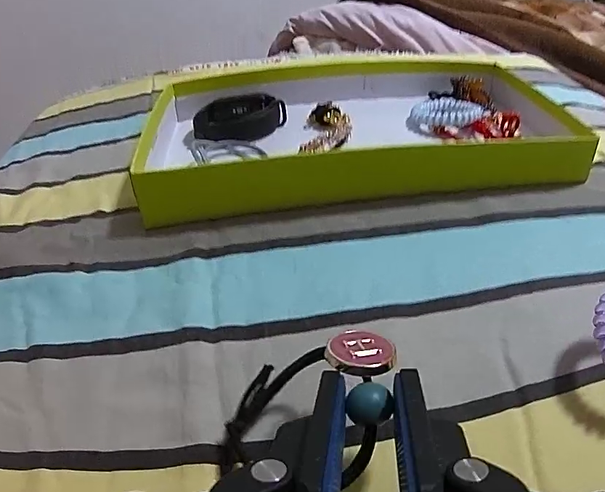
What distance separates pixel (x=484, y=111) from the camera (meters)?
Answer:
0.308 meters
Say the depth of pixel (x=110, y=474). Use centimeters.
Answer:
13.1 centimeters
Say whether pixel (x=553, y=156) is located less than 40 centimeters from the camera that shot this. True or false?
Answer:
True
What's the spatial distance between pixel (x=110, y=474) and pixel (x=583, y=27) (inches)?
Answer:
42.9 inches
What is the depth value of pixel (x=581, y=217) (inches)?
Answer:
8.7 inches
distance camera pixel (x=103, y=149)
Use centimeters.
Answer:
31.8 centimeters
